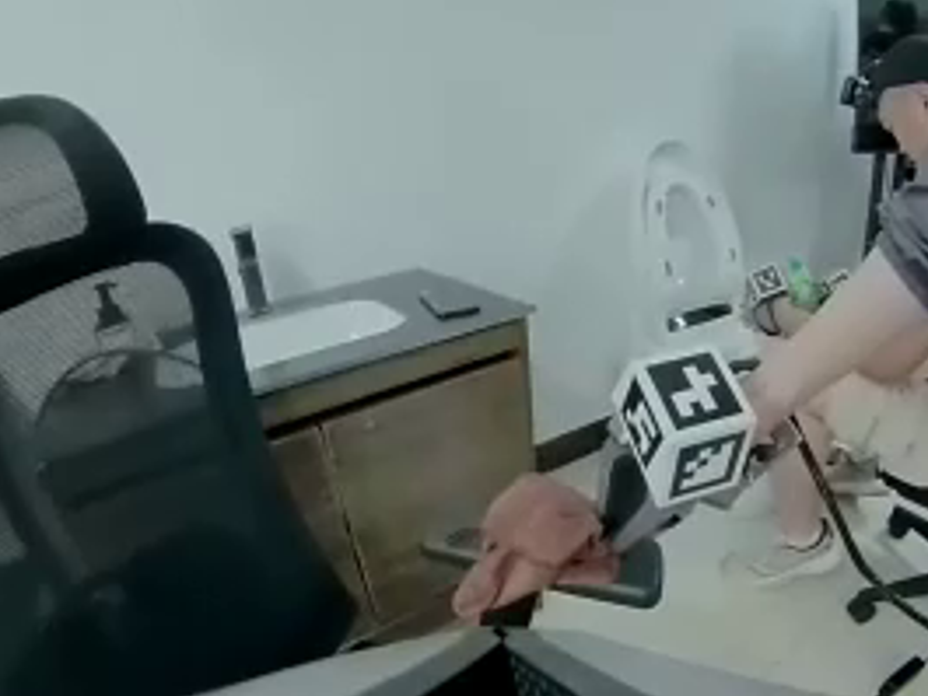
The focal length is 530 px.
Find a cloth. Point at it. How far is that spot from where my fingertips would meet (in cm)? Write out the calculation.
Where the fingertips would meet: at (538, 616), depth ≈ 11.0 cm
Cloth: at (544, 529), depth ≈ 45.8 cm
Ahead = object depth - fingertip depth = 45.8 - 11.0 = 34.8 cm
Right of the fingertips ≈ 3.0 cm
Down from the fingertips ≈ 8.5 cm
Straight-line distance = √(ahead² + right² + down²) = √(34.8² + 3.0² + 8.5²) = 35.9 cm
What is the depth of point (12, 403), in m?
0.348
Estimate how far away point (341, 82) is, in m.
1.096
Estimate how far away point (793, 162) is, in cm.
193.2
